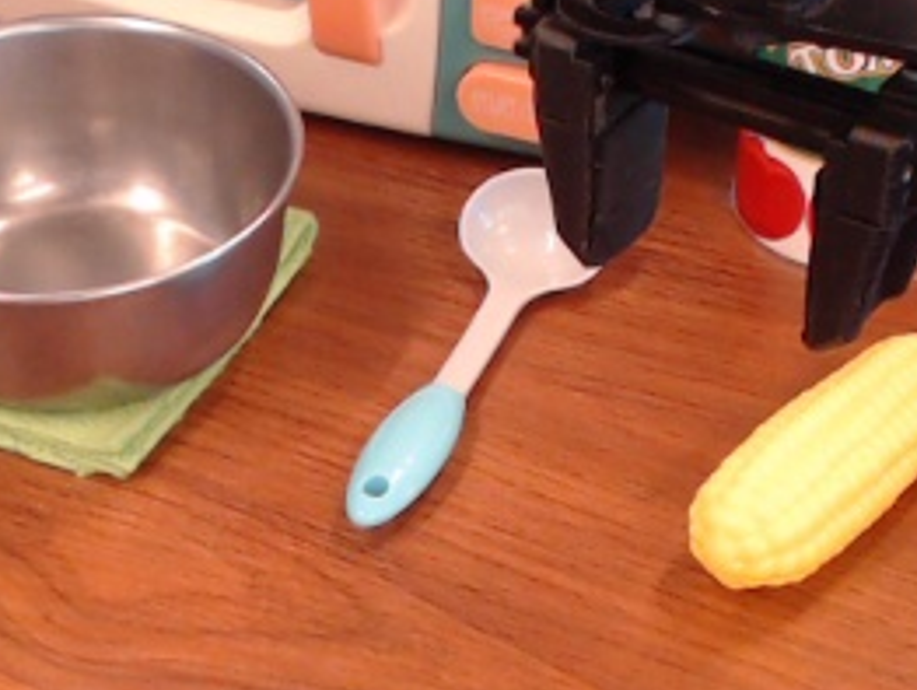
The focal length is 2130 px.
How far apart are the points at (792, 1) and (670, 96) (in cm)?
4.0
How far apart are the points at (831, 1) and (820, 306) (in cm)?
5.6
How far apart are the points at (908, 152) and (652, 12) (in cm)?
6.9
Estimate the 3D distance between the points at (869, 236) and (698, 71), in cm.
4.7
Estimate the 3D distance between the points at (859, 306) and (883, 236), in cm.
1.8
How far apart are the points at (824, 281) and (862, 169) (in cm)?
2.7
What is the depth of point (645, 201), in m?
0.443
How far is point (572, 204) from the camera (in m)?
0.427
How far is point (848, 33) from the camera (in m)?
0.370
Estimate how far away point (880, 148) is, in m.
0.373
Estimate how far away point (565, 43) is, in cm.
40.4
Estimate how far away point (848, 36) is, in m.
0.369
